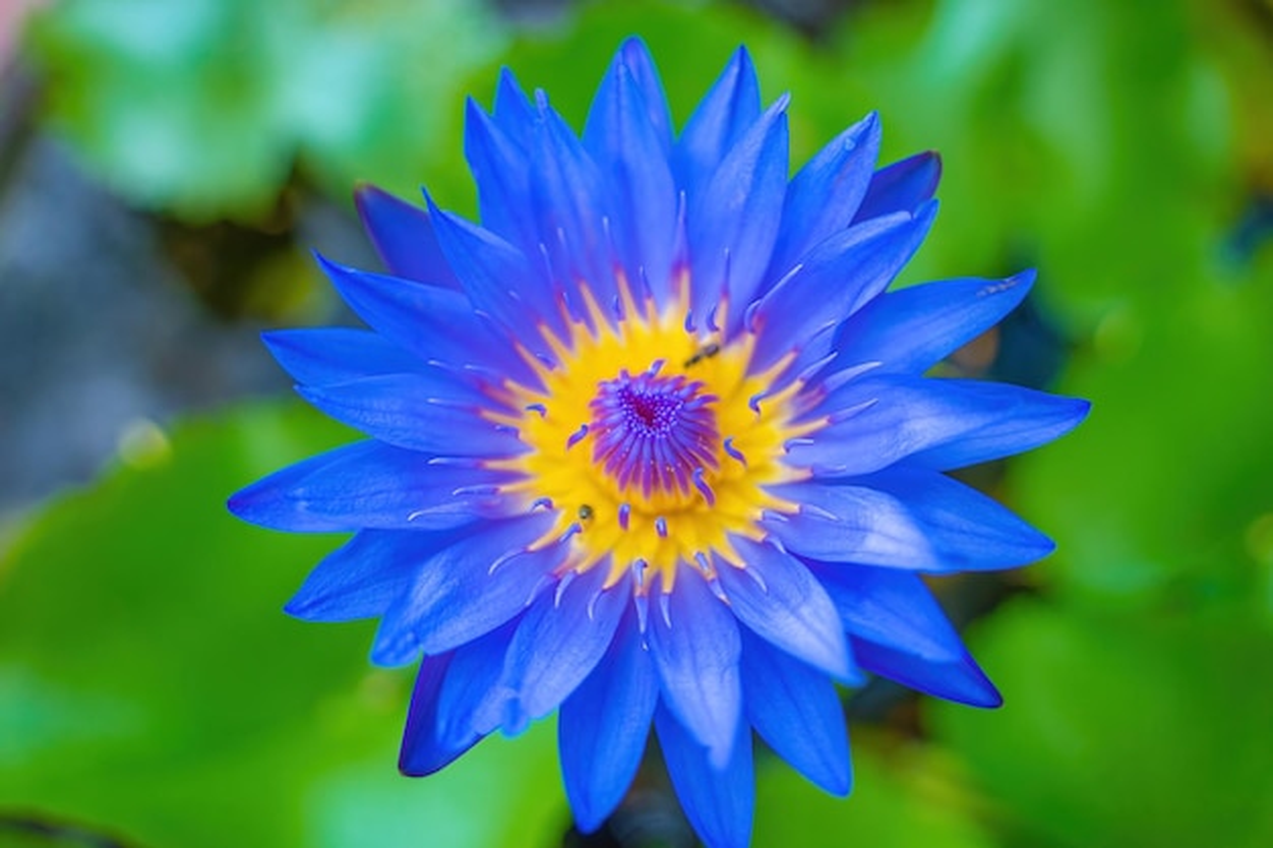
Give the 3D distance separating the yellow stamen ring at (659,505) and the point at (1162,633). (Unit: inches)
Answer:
3.7 inches
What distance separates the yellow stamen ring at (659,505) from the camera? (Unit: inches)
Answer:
9.4 inches
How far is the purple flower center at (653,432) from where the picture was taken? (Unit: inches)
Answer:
8.9 inches
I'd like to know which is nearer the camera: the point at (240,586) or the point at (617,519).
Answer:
The point at (617,519)
